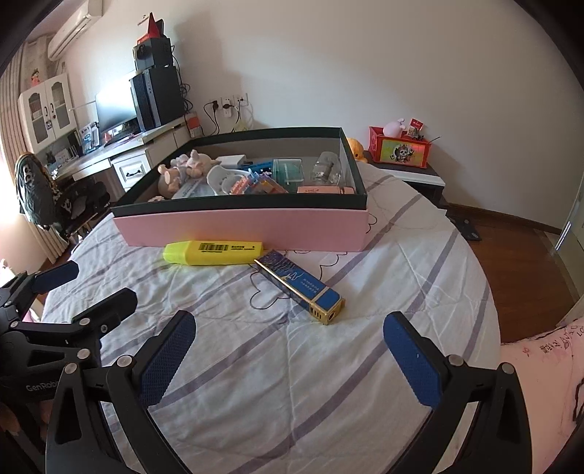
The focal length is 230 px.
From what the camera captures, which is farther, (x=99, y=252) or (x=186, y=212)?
(x=99, y=252)

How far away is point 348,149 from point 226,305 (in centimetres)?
23.3

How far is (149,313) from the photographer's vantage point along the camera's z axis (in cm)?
16.6

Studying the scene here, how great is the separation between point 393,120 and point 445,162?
48.5 centimetres

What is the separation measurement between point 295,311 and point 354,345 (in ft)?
0.167

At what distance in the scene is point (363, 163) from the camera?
0.346m

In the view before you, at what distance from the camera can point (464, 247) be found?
0.619 feet

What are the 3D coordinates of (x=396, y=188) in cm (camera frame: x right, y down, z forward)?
(15.0, -8.4, 27.6)

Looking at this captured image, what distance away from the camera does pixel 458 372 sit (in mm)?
53

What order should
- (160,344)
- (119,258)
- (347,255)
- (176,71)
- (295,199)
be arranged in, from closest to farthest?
1. (160,344)
2. (295,199)
3. (347,255)
4. (119,258)
5. (176,71)

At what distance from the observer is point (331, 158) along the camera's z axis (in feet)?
0.843

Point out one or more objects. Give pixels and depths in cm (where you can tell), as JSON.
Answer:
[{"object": "teal round container", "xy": [288, 171], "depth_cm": 22.8}, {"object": "dark computer tower", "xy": [159, 98], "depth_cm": 87.9}, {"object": "clear glass jar", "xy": [326, 168]}, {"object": "red box", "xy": [400, 150], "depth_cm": 101.9}, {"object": "monitor", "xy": [115, 104]}, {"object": "yellow highlighter", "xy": [214, 252], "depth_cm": 19.9}]

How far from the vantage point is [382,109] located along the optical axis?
1.052 m

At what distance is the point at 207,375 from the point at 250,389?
0.104 feet

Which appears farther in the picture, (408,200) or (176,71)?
(176,71)

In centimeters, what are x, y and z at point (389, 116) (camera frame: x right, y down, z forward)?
(60.6, -79.7, 107.3)

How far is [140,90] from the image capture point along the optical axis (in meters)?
0.790

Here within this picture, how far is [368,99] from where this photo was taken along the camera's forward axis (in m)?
1.029
